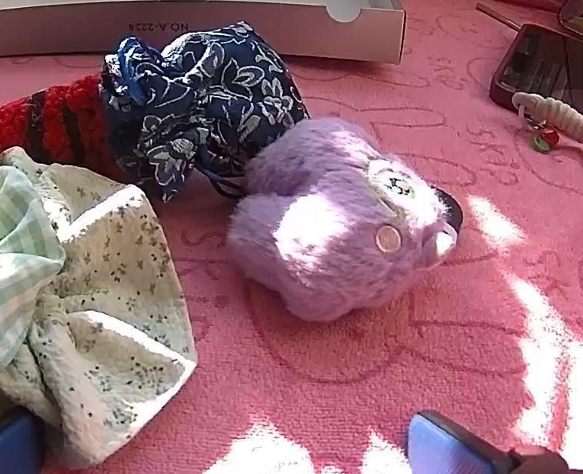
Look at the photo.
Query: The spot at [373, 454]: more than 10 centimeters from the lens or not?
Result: Yes
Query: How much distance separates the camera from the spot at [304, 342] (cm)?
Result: 17.9 centimeters
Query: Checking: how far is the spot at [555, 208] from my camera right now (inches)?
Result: 9.8 inches
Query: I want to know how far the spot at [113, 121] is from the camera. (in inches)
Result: 7.7 inches
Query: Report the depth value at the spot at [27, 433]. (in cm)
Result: 11.7 centimeters
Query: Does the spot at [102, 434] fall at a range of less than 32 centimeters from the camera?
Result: Yes
